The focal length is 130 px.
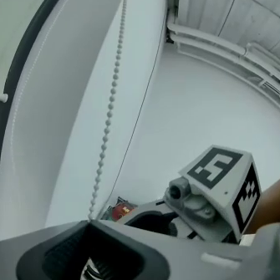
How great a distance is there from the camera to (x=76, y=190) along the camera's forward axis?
290mm

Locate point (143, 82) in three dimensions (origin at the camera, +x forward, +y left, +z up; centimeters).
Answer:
(80.0, -3.5, 35.7)

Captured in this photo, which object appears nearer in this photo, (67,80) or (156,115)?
(67,80)

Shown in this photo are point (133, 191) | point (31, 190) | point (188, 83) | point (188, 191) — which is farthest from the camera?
point (188, 83)

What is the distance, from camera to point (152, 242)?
6.7 centimetres

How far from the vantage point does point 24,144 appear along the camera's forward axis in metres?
0.211

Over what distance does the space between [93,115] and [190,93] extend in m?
1.857

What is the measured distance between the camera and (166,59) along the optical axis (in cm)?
185.4

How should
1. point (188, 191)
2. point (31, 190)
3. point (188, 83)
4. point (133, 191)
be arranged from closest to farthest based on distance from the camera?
point (188, 191)
point (31, 190)
point (133, 191)
point (188, 83)

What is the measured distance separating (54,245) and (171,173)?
1.744 metres

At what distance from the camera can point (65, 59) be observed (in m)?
0.221

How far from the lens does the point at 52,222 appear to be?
8.33 inches

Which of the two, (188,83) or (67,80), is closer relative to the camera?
(67,80)

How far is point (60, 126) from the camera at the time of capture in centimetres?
20.8

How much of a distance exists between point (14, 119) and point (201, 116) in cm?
196.9

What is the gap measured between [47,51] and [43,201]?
1.218 ft

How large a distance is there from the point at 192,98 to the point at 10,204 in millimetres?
2092

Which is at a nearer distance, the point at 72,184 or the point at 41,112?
the point at 41,112

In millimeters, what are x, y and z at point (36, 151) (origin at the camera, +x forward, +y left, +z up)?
(207, 217, -19)

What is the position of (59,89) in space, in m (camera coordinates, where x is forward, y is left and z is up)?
(0.216, 0.154, 0.112)

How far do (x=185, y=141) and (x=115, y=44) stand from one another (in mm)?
1636

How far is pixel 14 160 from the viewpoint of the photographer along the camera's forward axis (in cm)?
20.9

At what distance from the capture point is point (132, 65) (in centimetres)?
47.8
